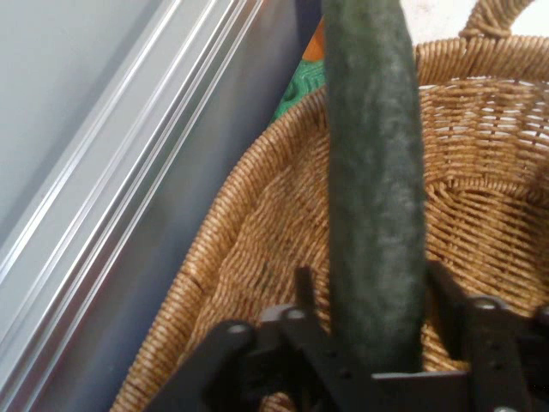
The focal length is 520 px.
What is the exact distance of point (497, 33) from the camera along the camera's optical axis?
0.243 meters

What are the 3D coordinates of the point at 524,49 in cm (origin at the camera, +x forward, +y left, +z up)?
(24.2, -11.5, 7.2)

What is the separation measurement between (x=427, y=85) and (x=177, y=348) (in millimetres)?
178

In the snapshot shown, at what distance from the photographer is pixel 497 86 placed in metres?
0.263

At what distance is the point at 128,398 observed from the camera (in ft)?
0.688

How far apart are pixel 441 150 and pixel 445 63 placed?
0.052 m

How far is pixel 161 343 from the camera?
0.718 ft

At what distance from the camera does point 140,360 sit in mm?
217

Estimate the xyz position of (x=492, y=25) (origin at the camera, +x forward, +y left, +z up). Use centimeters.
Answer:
(24.4, -10.1, 8.4)

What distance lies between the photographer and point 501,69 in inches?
10.07

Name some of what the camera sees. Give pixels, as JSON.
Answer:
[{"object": "long dark green cucumber", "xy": [375, 189]}]

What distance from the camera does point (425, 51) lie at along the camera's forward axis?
252 millimetres

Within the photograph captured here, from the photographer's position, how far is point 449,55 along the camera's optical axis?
10.01 inches

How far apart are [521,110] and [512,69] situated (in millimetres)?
25

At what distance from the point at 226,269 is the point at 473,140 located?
15.1 cm
